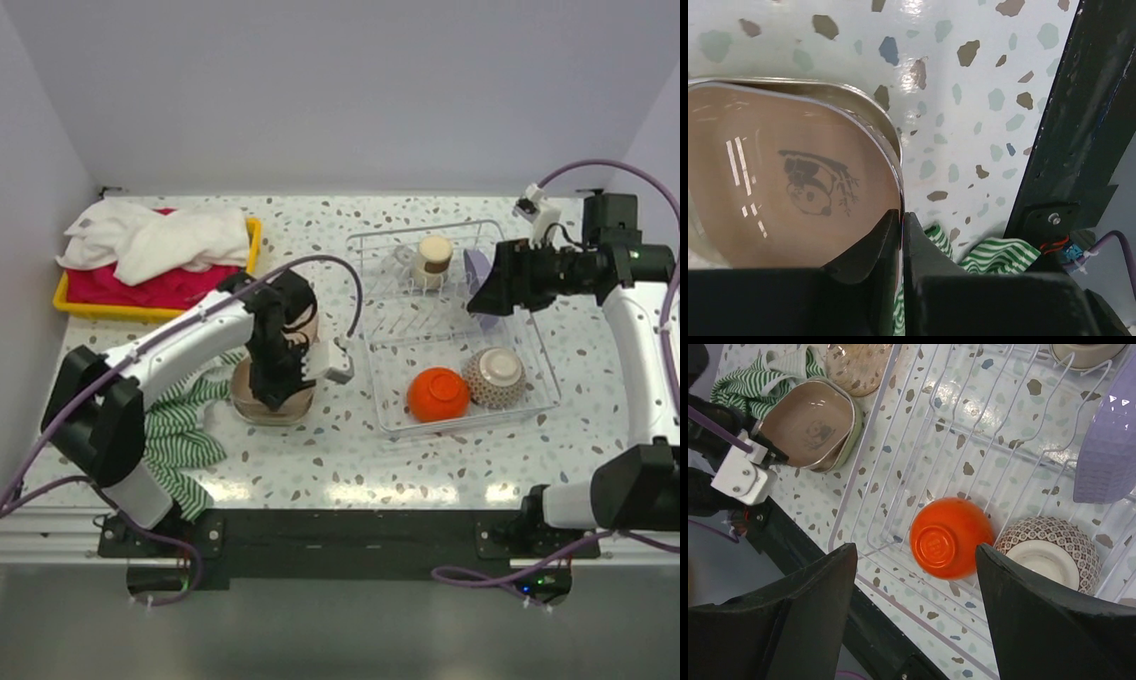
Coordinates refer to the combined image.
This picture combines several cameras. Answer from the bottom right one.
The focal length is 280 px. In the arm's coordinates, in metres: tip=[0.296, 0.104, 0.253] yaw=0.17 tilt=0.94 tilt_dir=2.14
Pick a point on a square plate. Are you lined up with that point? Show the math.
Square plate: at (1108, 449)
Going straight down, the gripper lands at: (1004, 524)
Offset right in the picture ≈ 0.098 m
Offset up in the picture ≈ 0.062 m
Picture right, in the arm's axes = (cos(yaw), sin(yaw)) = (cos(0.17), sin(0.17)) = (0.986, 0.169)
Picture up, in the arm's axes = (-sin(yaw), cos(yaw)) = (-0.169, 0.986)
Move = offset right · picture right + offset up · picture up = 0.098 · (0.986, 0.169) + 0.062 · (-0.169, 0.986) = (0.086, 0.078) m
Goal = tip + move = (0.296, 0.104) + (0.086, 0.078) = (0.382, 0.182) m
Length of the move = √(0.086² + 0.078²) = 0.116 m
Lined up (within 0.02 m)? 0.116 ≥ 0.02, so no
